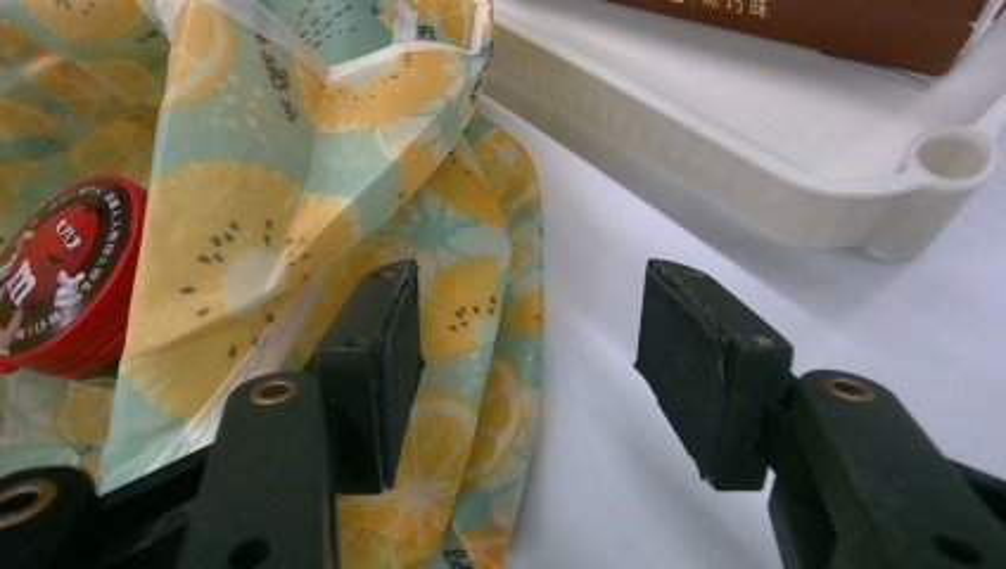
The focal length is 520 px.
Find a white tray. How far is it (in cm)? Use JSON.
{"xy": [841, 148], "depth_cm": 16.2}
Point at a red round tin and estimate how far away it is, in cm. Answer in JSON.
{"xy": [67, 257], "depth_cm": 15.1}
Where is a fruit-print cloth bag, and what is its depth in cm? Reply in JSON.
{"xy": [312, 148], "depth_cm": 10.7}
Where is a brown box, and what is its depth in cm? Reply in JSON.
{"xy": [909, 34], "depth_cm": 15.2}
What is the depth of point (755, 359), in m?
0.070
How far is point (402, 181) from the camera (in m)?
0.108
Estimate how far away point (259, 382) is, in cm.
7.0
